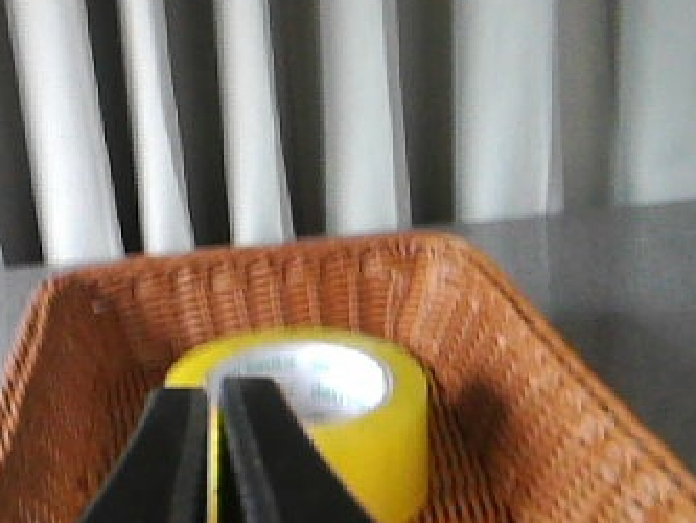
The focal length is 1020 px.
Which is closest to the camera between the surface at (143, 63) and the surface at (496, 452)?
the surface at (496, 452)

distance from the surface at (333, 287) to the surface at (143, 63)?
approximately 26.9 cm

So how far away from us is the surface at (358, 323) in this picture?
approximately 58.8 cm

Q: distance between the surface at (542, 189) and the surface at (485, 166)?
approximately 4.7 cm

Tell me the distance from the viewpoint to the surface at (333, 287).
approximately 58.6 cm

If I'm looking through this camera, how far away is the surface at (542, 189)?
approximately 83.2 cm

What's the depth to the surface at (272, 118)?
approximately 77.3 cm

